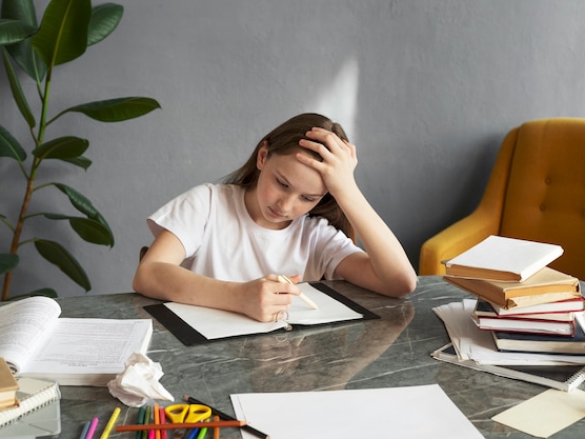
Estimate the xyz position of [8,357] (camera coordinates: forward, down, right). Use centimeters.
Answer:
(117, 21, -43)

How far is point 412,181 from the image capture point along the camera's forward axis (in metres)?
3.26

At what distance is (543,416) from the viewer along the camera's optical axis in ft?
3.72

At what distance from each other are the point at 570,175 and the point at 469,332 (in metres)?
1.70

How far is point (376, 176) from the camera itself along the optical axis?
10.5 feet

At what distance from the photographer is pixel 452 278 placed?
146 centimetres

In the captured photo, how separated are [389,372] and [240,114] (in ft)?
5.99

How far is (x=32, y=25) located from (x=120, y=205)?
740mm

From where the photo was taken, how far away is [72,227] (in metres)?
2.74

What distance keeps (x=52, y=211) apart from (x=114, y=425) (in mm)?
1871

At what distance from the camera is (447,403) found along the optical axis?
1.17 metres

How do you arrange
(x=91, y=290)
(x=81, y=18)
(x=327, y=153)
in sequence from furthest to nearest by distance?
(x=91, y=290) > (x=81, y=18) > (x=327, y=153)

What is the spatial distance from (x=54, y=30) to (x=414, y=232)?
5.61 ft

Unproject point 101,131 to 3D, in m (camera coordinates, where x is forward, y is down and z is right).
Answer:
(2.78, -0.32, -0.69)

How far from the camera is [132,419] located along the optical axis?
1.07m

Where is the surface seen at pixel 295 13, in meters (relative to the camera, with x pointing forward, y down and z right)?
(2.92, -0.78, 0.01)

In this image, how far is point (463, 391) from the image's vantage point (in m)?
1.21

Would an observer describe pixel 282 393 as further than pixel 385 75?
No

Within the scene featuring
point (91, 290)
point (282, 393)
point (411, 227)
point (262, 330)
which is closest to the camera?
point (282, 393)

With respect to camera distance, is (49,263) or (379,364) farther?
(49,263)

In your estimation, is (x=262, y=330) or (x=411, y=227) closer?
(x=262, y=330)

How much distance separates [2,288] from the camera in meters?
2.76

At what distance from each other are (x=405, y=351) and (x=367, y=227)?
0.44 metres
